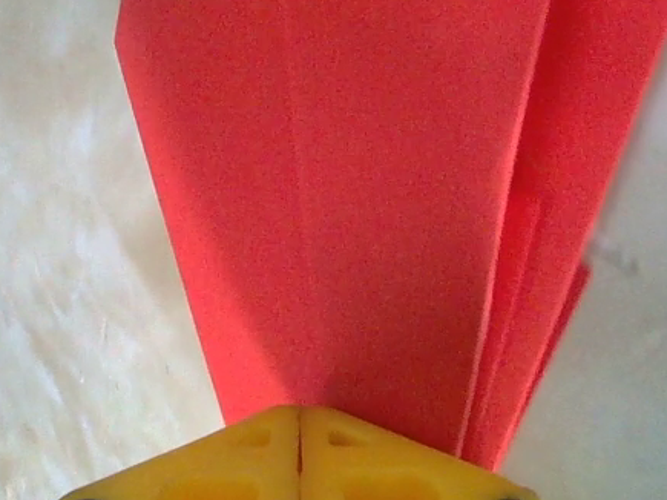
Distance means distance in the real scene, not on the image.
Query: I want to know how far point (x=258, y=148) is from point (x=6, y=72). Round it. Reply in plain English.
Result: 10 centimeters
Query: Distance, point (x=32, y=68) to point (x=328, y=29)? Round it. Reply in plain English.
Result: 10 centimeters or so.
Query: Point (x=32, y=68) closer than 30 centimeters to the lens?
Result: Yes.
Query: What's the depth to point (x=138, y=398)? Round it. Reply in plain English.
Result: Looks like 13 centimeters.
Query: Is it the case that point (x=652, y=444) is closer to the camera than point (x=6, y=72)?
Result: Yes.
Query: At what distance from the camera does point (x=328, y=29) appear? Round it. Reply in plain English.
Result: Maybe 8 centimeters.
